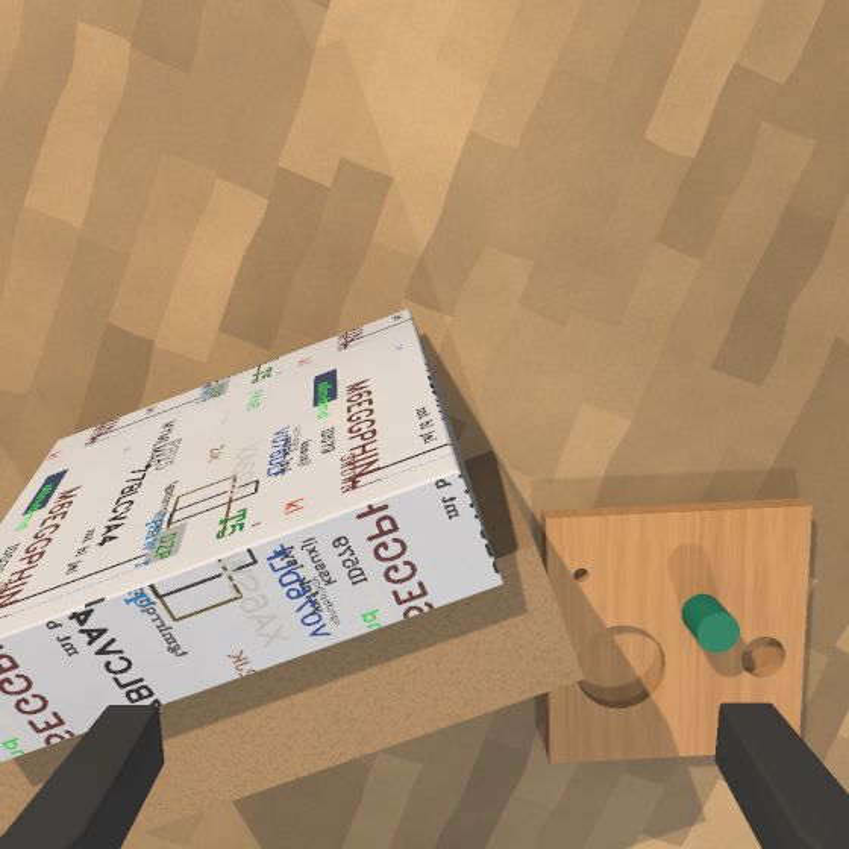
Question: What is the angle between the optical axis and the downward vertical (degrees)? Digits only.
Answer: 11

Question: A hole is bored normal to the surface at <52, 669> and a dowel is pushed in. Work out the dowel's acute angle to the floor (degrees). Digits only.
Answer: 75

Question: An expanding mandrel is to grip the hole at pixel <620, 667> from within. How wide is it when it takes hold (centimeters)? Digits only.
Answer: 3

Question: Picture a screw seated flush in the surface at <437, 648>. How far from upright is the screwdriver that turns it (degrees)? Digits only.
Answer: 0

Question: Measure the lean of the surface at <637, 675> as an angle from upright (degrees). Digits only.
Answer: 90

